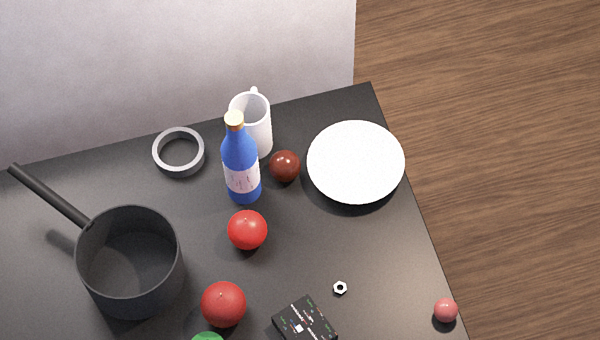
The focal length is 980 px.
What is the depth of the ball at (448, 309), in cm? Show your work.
Physical size ~ 3.8 cm
Edge pixels: (434, 309), (458, 309)
Size in pixels = 458 - 434 = 24 px
Distance from the camera = focal length * physical size / size in pixels = 980 * 3.8 / 24 = 155.2 cm
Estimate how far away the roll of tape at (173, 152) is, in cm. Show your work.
Physical size ~ 9.2 cm
Edge pixels: (154, 158), (204, 145)
Size in pixels = sqrt((204 - 154)**2 + (158 - 145)**2) = 52 px
Distance from the camera = focal length * physical size / size in pixels = 980 * 9.2 / 52 = 173.4 cm
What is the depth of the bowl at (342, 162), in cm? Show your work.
Physical size ~ 17.1 cm
Edge pixels: (307, 162), (404, 162)
Size in pixels = 404 - 307 = 97 px
Distance from the camera = focal length * physical size / size in pixels = 980 * 17.1 / 97 = 172.8 cm
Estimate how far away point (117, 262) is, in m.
1.669
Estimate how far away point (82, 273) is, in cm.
160.5
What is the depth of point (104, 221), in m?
1.635
